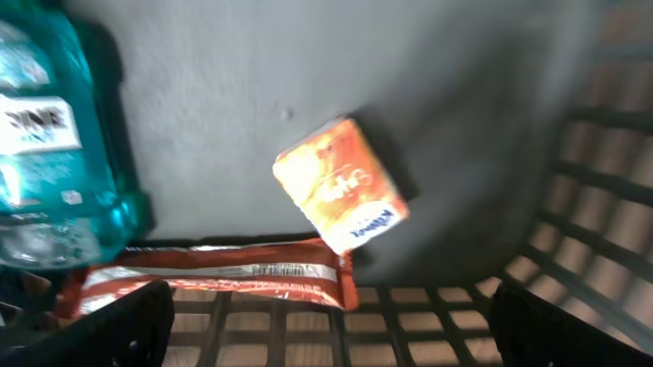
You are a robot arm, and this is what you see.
The sideways correction needed to align the end effector with the teal Listerine mouthwash bottle at (73, 204) is 136 mm to the left.
In the gripper's forward direction, the gap from the tips to the teal Listerine mouthwash bottle at (73, 204) measures 82 mm.
